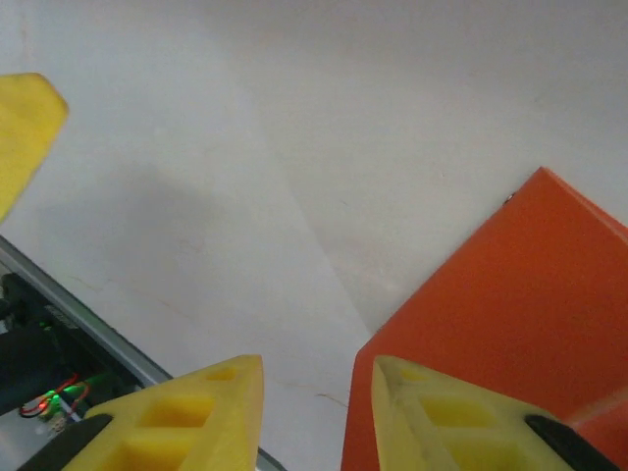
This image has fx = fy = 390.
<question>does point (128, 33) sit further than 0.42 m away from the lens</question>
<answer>Nope.</answer>
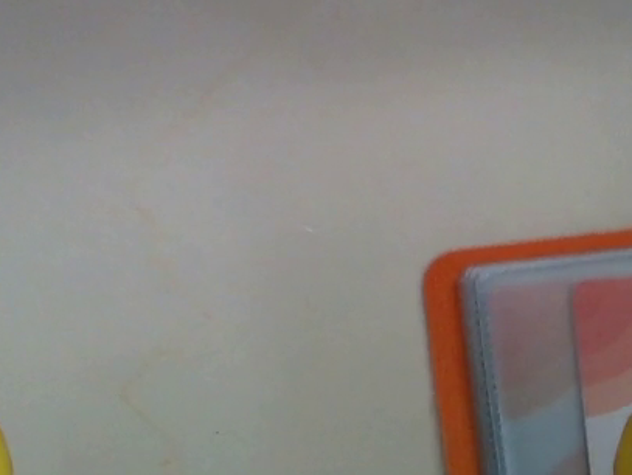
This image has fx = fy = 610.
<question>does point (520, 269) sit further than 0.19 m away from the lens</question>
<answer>Nope.</answer>
